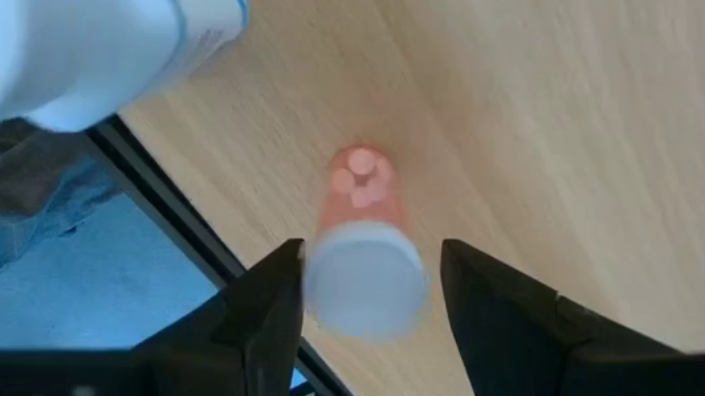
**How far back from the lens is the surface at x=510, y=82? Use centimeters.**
12.9 cm

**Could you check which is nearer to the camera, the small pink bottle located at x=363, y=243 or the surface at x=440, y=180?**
the small pink bottle located at x=363, y=243

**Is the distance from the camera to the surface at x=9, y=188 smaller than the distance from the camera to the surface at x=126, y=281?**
yes

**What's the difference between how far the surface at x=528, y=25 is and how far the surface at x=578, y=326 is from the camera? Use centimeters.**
5.9 cm

